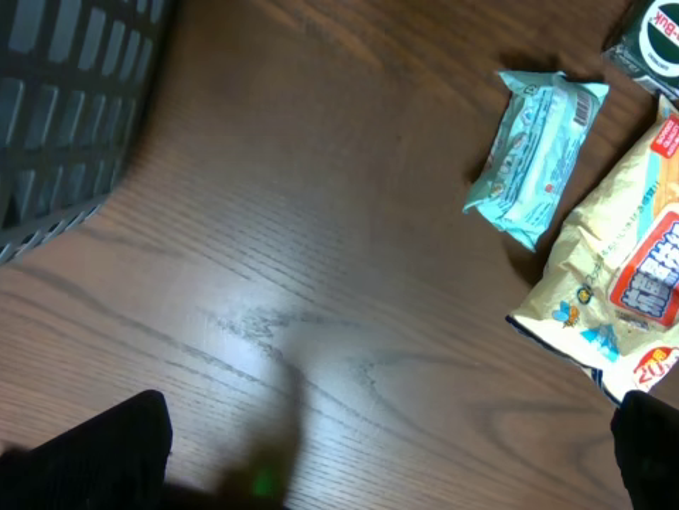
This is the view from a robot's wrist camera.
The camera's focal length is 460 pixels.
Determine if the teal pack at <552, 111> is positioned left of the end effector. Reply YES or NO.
NO.
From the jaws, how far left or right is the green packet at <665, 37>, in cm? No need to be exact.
Right 19 cm.
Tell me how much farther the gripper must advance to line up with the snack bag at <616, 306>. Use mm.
202 mm.
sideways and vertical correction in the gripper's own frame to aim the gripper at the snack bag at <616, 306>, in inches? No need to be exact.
Right 6 in; down 4 in.
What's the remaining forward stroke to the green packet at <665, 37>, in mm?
272 mm.
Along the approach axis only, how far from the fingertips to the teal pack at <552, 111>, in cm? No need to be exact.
24 cm.
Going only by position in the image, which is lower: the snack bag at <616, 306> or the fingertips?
The fingertips.
